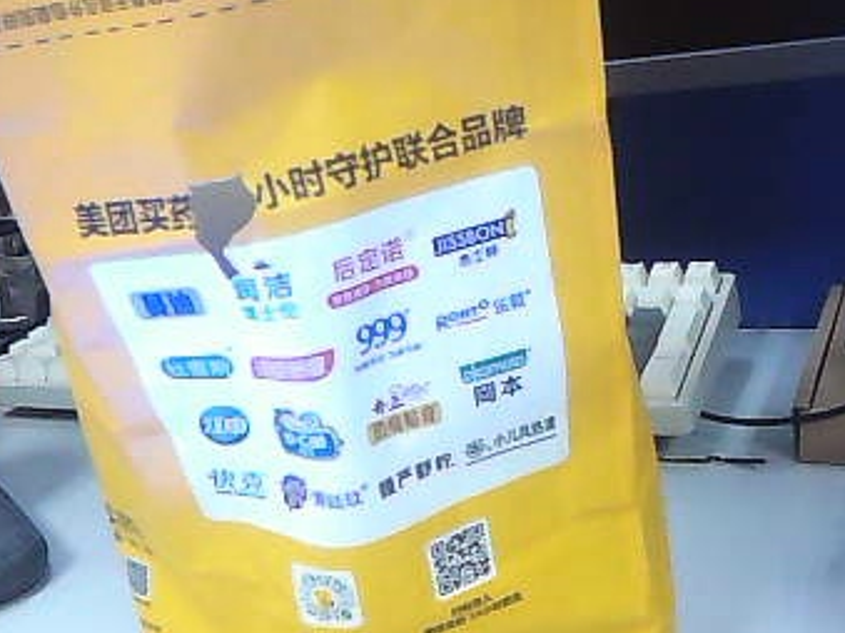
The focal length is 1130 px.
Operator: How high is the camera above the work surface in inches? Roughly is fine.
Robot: Roughly 10 inches.
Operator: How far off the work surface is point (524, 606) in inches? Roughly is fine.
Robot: Roughly 3 inches.
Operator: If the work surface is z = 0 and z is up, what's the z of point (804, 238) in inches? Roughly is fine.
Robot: Roughly 2 inches.
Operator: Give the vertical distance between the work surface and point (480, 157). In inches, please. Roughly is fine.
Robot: Roughly 8 inches.
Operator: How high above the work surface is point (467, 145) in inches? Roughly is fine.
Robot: Roughly 8 inches.
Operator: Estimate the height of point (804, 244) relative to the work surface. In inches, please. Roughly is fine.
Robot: Roughly 2 inches.
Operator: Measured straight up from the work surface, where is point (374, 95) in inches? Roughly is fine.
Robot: Roughly 9 inches.
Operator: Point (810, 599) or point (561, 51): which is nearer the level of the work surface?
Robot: Point (810, 599).
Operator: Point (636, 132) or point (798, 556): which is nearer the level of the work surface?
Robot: Point (798, 556).
